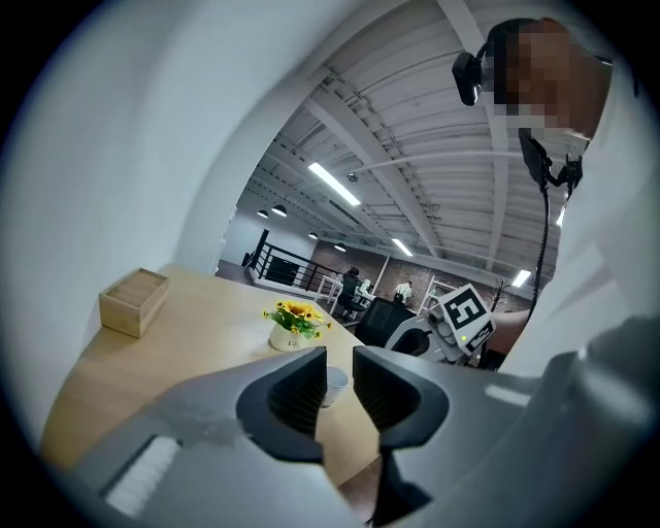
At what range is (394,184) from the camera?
6.866ft

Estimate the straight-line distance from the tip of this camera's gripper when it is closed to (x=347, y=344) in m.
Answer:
0.685

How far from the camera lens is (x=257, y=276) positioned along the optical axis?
321.6 centimetres

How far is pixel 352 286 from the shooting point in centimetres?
303.8

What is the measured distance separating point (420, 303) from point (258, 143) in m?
4.227

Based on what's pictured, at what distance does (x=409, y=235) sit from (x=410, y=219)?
129.5 cm

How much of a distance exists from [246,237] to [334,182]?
3.106 m

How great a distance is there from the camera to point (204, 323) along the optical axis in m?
0.393

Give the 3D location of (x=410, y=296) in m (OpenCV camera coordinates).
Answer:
(2.004, 0.796, 3.706)

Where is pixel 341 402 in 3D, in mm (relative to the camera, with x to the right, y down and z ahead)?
(25, 368, 337)

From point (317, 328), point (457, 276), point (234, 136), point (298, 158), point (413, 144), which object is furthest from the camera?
point (457, 276)

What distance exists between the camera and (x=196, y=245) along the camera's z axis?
2.879 ft

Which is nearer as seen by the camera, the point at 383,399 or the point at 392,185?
the point at 383,399

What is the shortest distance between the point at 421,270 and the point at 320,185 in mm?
3334

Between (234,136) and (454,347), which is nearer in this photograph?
(454,347)

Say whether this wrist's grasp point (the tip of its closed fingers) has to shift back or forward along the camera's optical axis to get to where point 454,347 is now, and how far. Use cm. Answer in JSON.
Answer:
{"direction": "forward", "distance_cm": 7.7}

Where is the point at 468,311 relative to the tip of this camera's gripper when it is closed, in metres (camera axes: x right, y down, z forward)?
(0.190, 0.014, 0.070)

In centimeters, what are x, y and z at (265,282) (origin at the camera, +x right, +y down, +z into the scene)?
(-145.1, 35.9, 320.5)

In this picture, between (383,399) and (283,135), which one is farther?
(283,135)

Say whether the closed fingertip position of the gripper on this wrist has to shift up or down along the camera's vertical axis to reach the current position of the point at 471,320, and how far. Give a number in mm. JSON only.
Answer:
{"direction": "down", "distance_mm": 24}

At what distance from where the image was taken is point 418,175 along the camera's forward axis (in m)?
2.012

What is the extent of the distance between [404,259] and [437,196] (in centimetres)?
219.0

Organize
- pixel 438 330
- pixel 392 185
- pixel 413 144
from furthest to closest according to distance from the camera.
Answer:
pixel 392 185 > pixel 413 144 > pixel 438 330

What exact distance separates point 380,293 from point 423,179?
295.3 centimetres

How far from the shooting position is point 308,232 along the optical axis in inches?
174.12

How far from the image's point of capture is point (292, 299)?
1025 mm

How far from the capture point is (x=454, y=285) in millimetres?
3288
